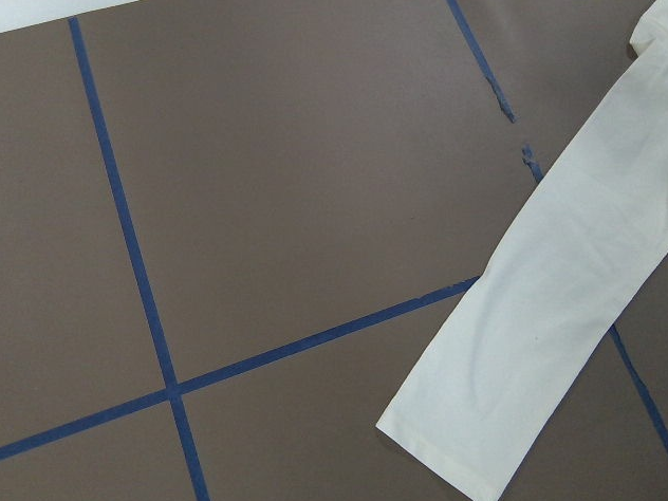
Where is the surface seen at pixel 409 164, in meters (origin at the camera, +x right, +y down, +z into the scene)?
(0.077, -0.087, 0.499)

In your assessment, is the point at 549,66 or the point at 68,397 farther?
the point at 549,66

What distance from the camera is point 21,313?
0.43 metres

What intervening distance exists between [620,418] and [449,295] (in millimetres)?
190

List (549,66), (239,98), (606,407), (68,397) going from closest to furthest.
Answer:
(68,397) → (606,407) → (239,98) → (549,66)

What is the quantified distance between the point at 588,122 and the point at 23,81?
0.58m

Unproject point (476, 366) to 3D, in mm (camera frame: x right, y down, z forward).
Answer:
(130, 106, 447)

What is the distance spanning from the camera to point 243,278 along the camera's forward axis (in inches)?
17.87

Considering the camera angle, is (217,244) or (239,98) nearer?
(217,244)

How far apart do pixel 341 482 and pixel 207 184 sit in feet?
0.97

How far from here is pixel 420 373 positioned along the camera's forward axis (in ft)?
1.45

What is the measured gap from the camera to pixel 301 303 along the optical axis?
0.45 meters

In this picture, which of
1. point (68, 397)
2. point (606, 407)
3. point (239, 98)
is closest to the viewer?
point (68, 397)

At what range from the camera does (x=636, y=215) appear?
1.645 ft

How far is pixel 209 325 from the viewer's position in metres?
0.44

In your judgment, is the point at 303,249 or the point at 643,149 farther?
the point at 643,149

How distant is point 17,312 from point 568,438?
1.642ft

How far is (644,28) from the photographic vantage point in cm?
57.1

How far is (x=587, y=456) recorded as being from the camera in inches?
17.12

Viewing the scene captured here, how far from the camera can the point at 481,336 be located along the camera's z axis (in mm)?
455

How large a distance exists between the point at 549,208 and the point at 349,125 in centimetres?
21.9

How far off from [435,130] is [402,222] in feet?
0.36

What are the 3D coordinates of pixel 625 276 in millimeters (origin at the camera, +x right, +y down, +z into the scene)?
(287, 26, 482)
